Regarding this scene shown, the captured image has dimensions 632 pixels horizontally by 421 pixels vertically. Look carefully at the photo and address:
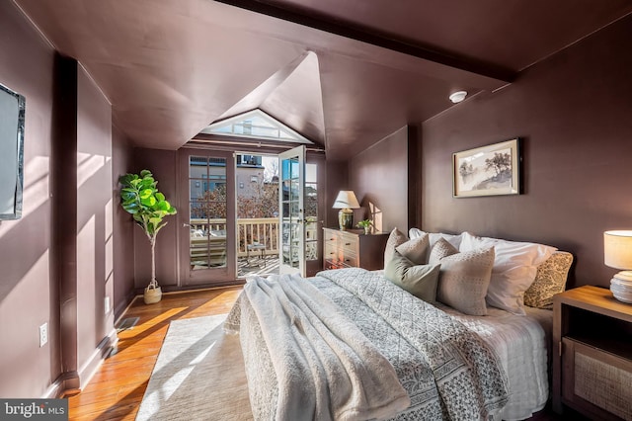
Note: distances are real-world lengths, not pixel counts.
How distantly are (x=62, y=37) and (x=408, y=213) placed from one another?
3353 mm

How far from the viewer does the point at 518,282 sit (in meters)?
1.81

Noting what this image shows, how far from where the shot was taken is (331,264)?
418 cm

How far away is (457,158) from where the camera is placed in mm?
2791

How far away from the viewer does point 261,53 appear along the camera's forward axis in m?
2.05

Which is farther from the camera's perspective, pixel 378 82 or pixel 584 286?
pixel 378 82

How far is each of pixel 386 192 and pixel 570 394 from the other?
8.64 ft

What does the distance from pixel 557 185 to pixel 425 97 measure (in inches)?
54.3

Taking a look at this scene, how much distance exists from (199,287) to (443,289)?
358 cm

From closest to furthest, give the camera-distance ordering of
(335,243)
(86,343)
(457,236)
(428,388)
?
(428,388)
(86,343)
(457,236)
(335,243)

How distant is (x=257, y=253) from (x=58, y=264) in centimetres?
426

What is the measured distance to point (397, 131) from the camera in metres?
3.56

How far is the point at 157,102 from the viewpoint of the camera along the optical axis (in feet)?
8.49

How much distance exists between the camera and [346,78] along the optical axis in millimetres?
2480

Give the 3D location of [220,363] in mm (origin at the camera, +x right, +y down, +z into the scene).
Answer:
(-767, 1228, 2189)

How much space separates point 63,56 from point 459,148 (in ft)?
11.0

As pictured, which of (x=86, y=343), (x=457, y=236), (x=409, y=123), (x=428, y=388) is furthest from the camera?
(x=409, y=123)

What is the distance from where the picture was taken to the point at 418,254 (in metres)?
2.28

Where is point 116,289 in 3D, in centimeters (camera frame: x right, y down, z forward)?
(-227, 89, 309)

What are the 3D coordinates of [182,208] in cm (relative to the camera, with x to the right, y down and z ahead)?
(-201, -4, 409)

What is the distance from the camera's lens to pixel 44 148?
171 cm

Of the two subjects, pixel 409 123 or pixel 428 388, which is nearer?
pixel 428 388

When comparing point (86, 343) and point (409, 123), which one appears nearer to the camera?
point (86, 343)
